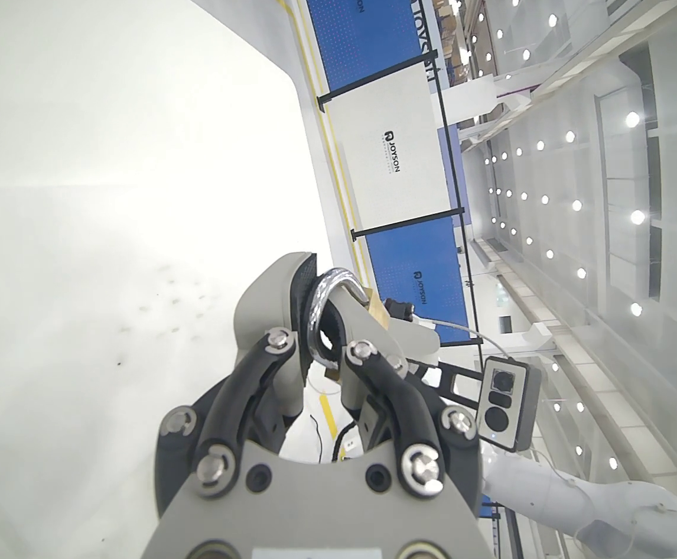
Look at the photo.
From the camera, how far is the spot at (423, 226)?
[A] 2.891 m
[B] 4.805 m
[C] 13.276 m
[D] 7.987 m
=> A
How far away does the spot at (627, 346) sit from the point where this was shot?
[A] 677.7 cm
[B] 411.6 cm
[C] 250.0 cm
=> A
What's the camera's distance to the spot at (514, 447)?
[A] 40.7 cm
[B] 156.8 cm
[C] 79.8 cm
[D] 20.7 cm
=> D
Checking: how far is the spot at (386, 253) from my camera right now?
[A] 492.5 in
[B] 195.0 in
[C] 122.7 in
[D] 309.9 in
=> C
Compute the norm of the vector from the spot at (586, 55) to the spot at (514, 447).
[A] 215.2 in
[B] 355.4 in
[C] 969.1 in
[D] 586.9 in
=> B
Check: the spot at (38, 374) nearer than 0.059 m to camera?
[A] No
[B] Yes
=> A
